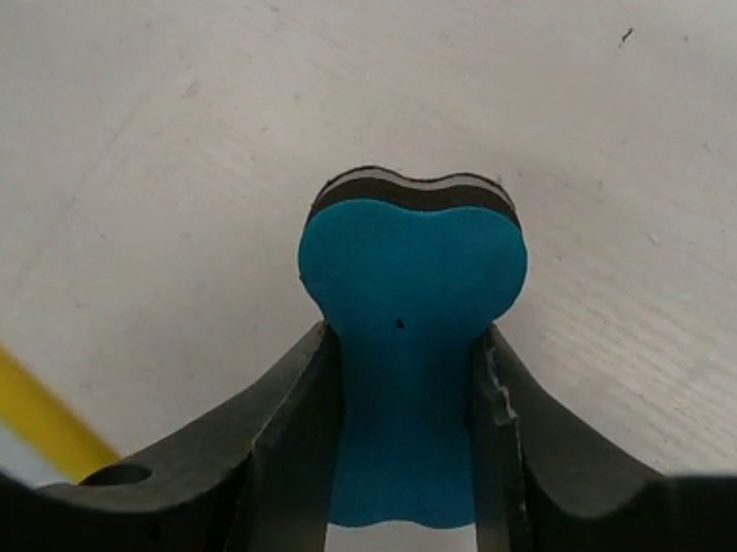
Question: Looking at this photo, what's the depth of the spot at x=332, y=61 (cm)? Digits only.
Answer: 25.8

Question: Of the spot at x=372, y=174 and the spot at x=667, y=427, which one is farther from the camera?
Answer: spot at x=667, y=427

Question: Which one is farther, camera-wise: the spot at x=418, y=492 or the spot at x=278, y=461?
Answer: spot at x=418, y=492

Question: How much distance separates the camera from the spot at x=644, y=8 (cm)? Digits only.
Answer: 23.3

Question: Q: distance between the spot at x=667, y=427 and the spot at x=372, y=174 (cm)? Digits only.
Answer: 13.0

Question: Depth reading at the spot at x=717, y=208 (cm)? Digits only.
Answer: 21.6

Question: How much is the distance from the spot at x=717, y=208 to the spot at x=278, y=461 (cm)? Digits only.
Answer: 17.7

